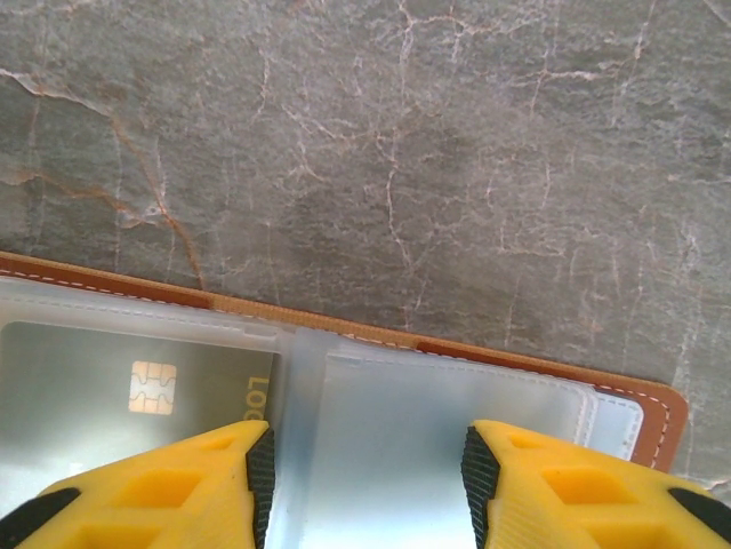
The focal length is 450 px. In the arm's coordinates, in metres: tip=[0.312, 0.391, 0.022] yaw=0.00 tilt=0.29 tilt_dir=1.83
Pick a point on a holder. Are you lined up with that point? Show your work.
Holder: pixel (640, 400)
Going straight down, the gripper lands at: (371, 438)
Gap right in the image ≈ 0.057 m
Gap up in the image ≈ 0.008 m
Image right, in the arm's axes = (cos(yaw), sin(yaw)) = (cos(0.00), sin(0.00)) = (1.000, 0.000)
Image up, in the arm's axes = (-sin(yaw), cos(yaw)) = (0.000, 1.000)
Move = gap right * image right + gap up * image up = 0.057 * (1.000, 0.000) + 0.008 * (0.000, 1.000) = (0.057, 0.008) m
New position = tip + move = (0.312, 0.391) + (0.057, 0.008) = (0.369, 0.399) m
Length of the move = sqrt(0.057^2 + 0.008^2) = 0.058 m
Lined up (within 0.02 m)? 0.058 >= 0.02, so no
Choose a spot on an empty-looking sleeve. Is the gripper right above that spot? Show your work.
Empty-looking sleeve: pixel (446, 435)
Going straight down, the gripper lands at: (371, 438)
Gap right in the image ≈ 0.016 m
Gap up in the image ≈ 0.002 m
Image right, in the arm's axes = (cos(yaw), sin(yaw)) = (cos(0.00), sin(0.00)) = (1.000, 0.000)
Image up, in the arm's axes = (-sin(yaw), cos(yaw)) = (0.000, 1.000)
Move = gap right * image right + gap up * image up = 0.016 * (1.000, 0.000) + 0.002 * (0.000, 1.000) = (0.016, 0.002) m
New position = tip + move = (0.312, 0.391) + (0.016, 0.002) = (0.328, 0.393) m
Length of the move = sqrt(0.016^2 + 0.002^2) = 0.016 m
Lined up (within 0.02 m)? 0.016 < 0.02, so yes
